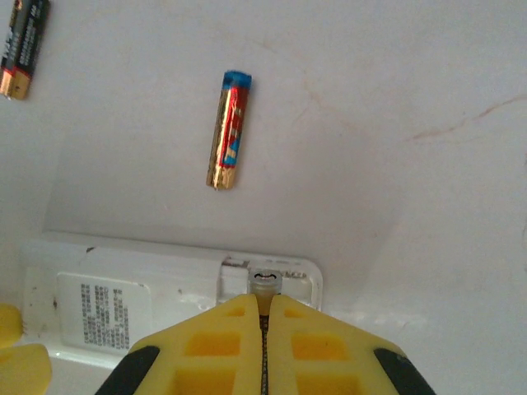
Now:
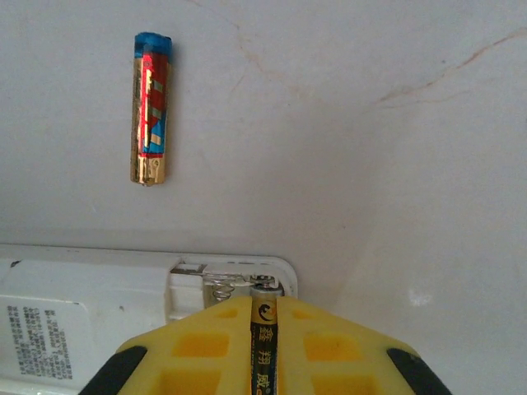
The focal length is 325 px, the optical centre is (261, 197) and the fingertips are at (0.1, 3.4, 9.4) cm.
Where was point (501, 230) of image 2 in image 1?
[501, 246]
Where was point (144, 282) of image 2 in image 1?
[201, 271]
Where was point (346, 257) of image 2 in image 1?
[367, 263]
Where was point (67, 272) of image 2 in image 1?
[136, 259]
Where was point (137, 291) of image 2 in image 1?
[194, 278]
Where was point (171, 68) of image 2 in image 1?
[249, 99]
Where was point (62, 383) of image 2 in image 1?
[119, 352]
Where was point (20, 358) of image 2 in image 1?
[85, 329]
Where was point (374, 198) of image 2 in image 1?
[398, 214]
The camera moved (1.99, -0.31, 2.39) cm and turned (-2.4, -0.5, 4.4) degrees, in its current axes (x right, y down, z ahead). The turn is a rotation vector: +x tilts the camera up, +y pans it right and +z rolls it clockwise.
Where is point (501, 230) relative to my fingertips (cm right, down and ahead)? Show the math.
In image 1: (501, 246)
Lens distortion: small
With the camera's turn undone = (501, 246) rotated by (2.4, 0.5, -4.4) degrees = (507, 214)
Disparity in y = 214 - 230 = -16 px
Pixels from centre = 214 - 197 = 17 px
Depth = (focal length * move down - pixels from centre * move ahead) / disparity = (325 * (-0.31) - 17 * 2.39) / (-16) = (-100.75 - 40.63) / (-16) = -141.38 / (-16) = 8.8 cm
Right of the camera = (x - centre x) * depth / focal length = (501 - 261) * 8.8 / 325 = 6.5 cm
Down from the camera = (y - centre y) * depth / focal length = (230 - 197) * 8.8 / 325 = 0.9 cm
From the fingertips = (right, down, depth) - fingertips = (6.5, 0.9, 8.8) - (0.1, 3.4, 9.4) = (6.4, -2.5, -0.6) cm
Would closing now pinch that exact spot? no
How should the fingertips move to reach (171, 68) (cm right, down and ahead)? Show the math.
In image 1: (249, 99)
Lens distortion: small
With the camera's turn undone = (249, 99) rotated by (2.4, 0.5, -4.4) degrees = (244, 85)
Disparity in x = 244 - 171 = 73 px
Pixels from centre = 244 - 261 = -17 px
Depth = (focal length * move right - pixels from centre * move ahead) / disparity = (325 * 1.99 - (-17) * 2.39) / 73 = (646.75 - (-40.63)) / 73 = 687.38 / 73 = 9.4 cm
Right of the camera = (x - centre x) * depth / focal length = (171 - 261) * 9.4 / 325 = -2.6 cm
Down from the camera = (y - centre y) * depth / focal length = (68 - 197) * 9.4 / 325 = -3.7 cm
From the fingertips = (right, down, depth) - fingertips = (-2.6, -3.7, 9.4) - (0.1, 3.4, 9.4) = (-2.7, -7.1, 0.0) cm
Would closing now pinch that exact spot? no
